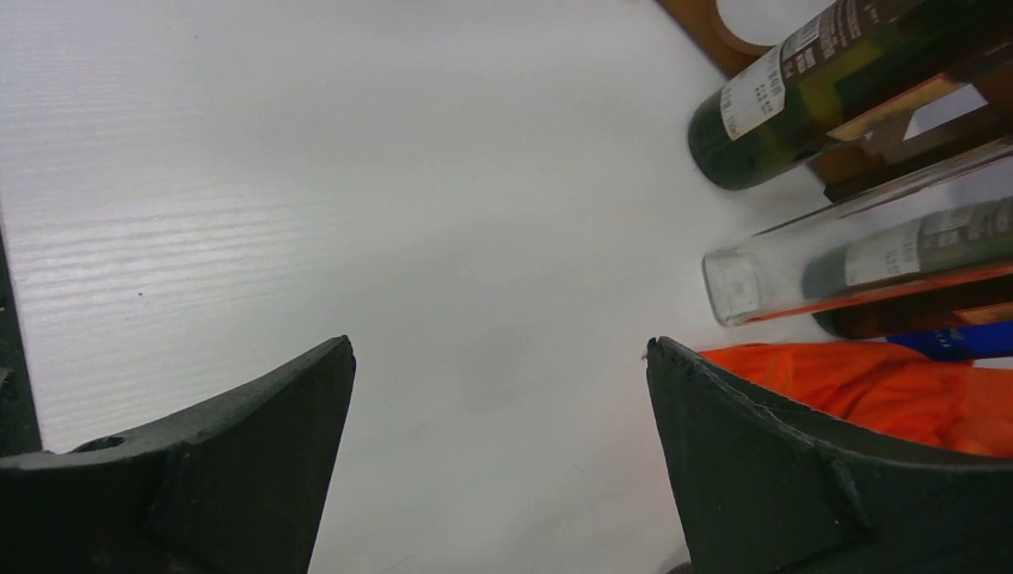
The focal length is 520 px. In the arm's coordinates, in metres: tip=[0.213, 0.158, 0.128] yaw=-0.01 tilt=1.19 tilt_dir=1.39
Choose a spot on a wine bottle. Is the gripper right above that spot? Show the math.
Wine bottle: at (969, 304)
Spot straight below the gripper: (403, 381)
Error right in the image ≈ 0.317 m
Error up in the image ≈ 0.048 m
Image right, in the arm's axes = (cos(yaw), sin(yaw)) = (cos(-0.01), sin(-0.01)) = (1.000, -0.010)
Image up, in the arm's axes = (-sin(yaw), cos(yaw)) = (0.010, 1.000)
Move = error right × image right + error up × image up = 0.317 × (1.000, -0.010) + 0.048 × (0.010, 1.000) = (0.317, 0.045) m
Target = tip + move = (0.213, 0.158) + (0.317, 0.045) = (0.530, 0.203) m
Length of the move = √(0.317² + 0.045²) = 0.320 m
Lined up (within 0.02 m)? 0.320 ≥ 0.02, so no
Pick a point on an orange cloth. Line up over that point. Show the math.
Orange cloth: at (933, 403)
Spot straight below the gripper: (403, 381)
Error right in the image ≈ 0.334 m
Error up in the image ≈ -0.008 m
Image right, in the arm's axes = (cos(yaw), sin(yaw)) = (cos(-0.01), sin(-0.01)) = (1.000, -0.010)
Image up, in the arm's axes = (-sin(yaw), cos(yaw)) = (0.010, 1.000)
Move = error right × image right + error up × image up = 0.334 × (1.000, -0.010) + (-0.008) × (0.010, 1.000) = (0.334, -0.011) m
Target = tip + move = (0.213, 0.158) + (0.334, -0.011) = (0.547, 0.147) m
Length of the move = √(0.334² + (-0.011)²) = 0.334 m
Lined up already (within 0.02 m)? 0.334 ≥ 0.02, so no
